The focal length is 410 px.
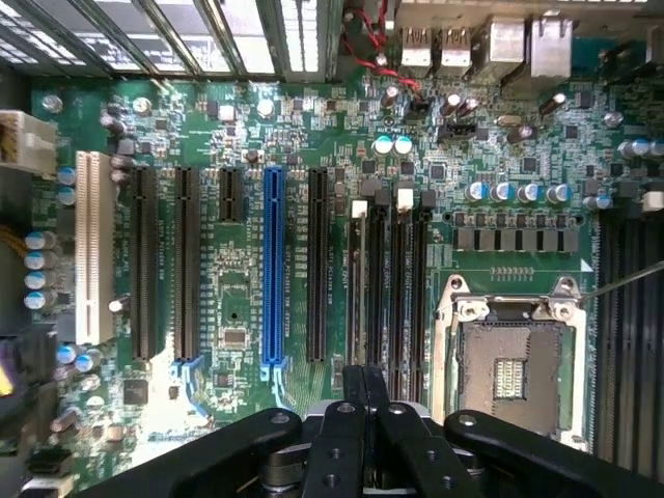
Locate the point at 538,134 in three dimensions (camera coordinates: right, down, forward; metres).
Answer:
(0.102, -0.059, 0.199)

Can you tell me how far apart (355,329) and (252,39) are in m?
0.13

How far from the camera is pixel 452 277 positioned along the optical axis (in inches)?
7.79

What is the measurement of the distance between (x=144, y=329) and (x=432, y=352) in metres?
0.14

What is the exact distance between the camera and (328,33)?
151 mm

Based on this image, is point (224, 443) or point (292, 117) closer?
point (224, 443)

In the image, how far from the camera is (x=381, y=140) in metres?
0.19

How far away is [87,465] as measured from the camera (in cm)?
19.5

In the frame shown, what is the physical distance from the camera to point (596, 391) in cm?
20.2

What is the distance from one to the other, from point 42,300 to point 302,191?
129 mm

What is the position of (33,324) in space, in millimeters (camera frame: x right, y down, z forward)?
(-140, 33, 190)

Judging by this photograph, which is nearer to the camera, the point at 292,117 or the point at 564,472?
the point at 564,472

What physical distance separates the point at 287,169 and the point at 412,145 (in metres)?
0.06

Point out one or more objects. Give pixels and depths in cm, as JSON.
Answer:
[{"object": "open processor socket", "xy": [508, 358], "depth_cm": 19.9}]

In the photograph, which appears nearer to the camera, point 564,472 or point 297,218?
point 564,472

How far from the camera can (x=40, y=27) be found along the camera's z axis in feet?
0.49

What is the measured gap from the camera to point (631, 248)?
20.0 cm

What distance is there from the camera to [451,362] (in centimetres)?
19.9
